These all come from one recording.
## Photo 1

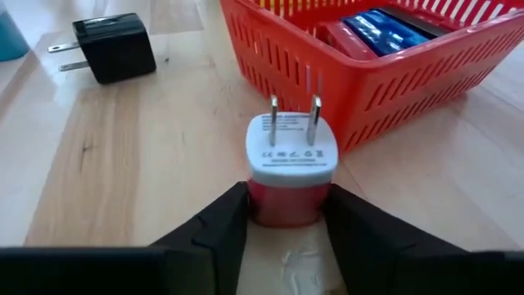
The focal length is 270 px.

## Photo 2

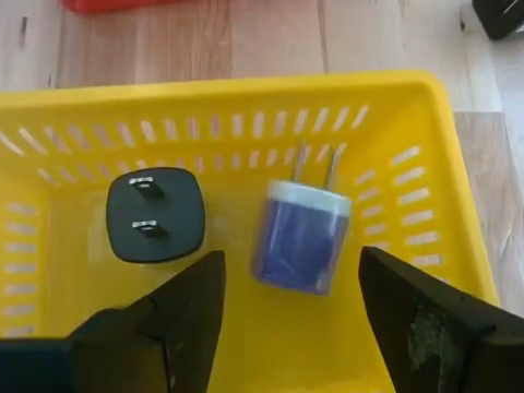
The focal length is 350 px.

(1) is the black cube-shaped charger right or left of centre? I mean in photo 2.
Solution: left
